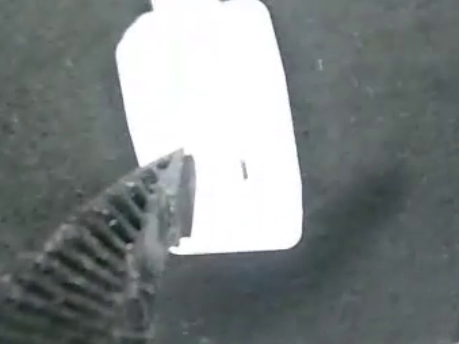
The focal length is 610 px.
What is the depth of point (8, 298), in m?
0.088
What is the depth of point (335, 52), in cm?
12.8
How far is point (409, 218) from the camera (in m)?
0.149
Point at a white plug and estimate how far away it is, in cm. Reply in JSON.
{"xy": [199, 64], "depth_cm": 12.7}
